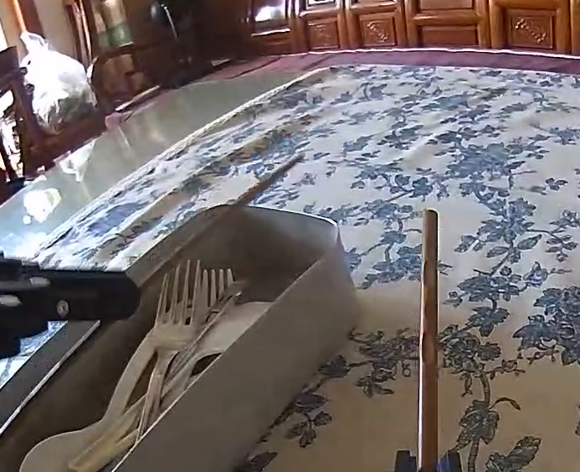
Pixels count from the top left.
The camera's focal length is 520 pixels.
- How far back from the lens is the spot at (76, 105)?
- 186.8 cm
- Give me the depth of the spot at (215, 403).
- 20.8 cm
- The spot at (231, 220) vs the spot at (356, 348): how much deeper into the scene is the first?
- 7.0 cm
